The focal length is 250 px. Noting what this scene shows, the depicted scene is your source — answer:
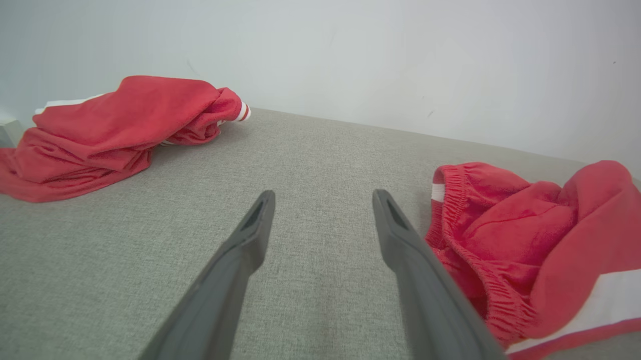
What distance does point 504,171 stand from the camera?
9.01 inches

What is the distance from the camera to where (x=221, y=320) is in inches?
2.41

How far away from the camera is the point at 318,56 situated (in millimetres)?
543

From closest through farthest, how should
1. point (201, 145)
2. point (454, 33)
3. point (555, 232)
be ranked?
point (555, 232)
point (201, 145)
point (454, 33)

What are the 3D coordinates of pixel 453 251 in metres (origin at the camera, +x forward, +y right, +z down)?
(0.176, 0.097, 0.045)

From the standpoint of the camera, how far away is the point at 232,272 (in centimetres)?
7.1

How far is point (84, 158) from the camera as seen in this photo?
0.205 metres

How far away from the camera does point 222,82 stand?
57.8 centimetres

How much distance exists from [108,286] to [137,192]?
9.6cm

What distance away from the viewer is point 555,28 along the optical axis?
0.488m

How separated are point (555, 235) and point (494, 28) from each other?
0.524 m

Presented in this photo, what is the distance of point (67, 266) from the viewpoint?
0.167m

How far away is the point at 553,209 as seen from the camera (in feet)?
0.699

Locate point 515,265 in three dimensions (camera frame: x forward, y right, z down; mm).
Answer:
(159, 131, 51)

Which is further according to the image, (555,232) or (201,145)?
(201,145)

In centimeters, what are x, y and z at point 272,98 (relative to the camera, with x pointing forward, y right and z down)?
(59.7, -12.0, -22.8)

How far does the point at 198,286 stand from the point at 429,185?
28.1 cm

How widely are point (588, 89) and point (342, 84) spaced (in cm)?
59.3

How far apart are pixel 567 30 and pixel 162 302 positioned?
83.2 cm

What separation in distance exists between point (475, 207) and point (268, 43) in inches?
20.96

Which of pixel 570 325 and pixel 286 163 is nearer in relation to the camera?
pixel 570 325

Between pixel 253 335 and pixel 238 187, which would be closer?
pixel 253 335

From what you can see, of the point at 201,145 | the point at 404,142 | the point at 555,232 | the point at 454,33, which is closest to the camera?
the point at 555,232
